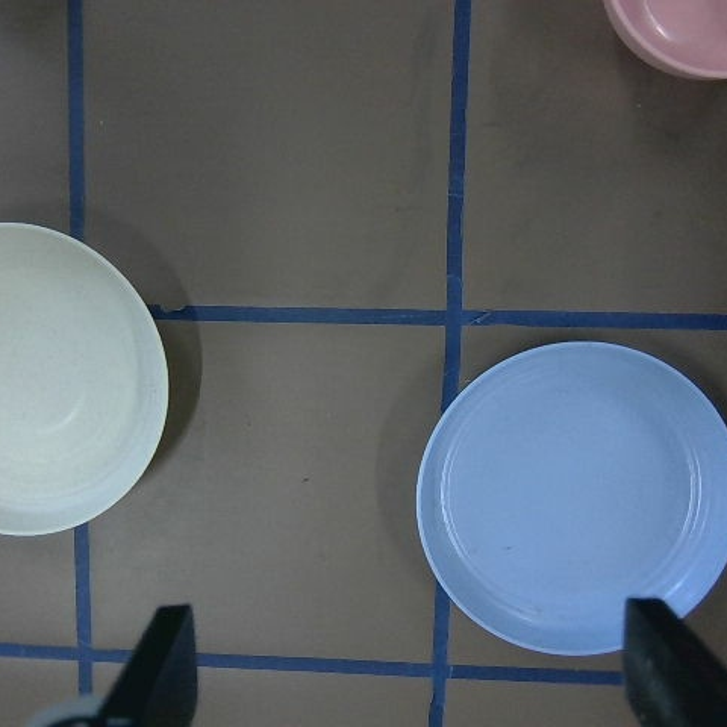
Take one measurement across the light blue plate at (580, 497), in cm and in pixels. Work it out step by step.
True size ≈ 20.3 cm
Opposite edges: (432, 571), (724, 421)
Apparent size = sqrt((724 - 432)^2 + (571 - 421)^2) = 328 px
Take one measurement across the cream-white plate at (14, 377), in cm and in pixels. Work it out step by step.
True size ≈ 20.2 cm
Opposite edges: (17, 223), (17, 535)
Apparent size = 535 - 223 = 312 px
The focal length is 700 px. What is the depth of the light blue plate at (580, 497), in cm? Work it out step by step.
Depth = focal length * true size / apparent size = 700 * 20.3 / 328 = 43.3 cm
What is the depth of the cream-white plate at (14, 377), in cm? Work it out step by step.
Depth = focal length * true size / apparent size = 700 * 20.2 / 312 = 45.3 cm
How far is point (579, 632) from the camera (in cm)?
46.2
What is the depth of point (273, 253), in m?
0.457
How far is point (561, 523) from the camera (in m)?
0.461
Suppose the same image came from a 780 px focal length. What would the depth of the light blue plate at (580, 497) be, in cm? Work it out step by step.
Depth = focal length * true size / apparent size = 780 * 20.3 / 328 = 48.3 cm
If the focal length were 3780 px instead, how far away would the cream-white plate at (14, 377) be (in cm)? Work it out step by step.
Depth = focal length * true size / apparent size = 3780 * 20.2 / 312 = 244.7 cm
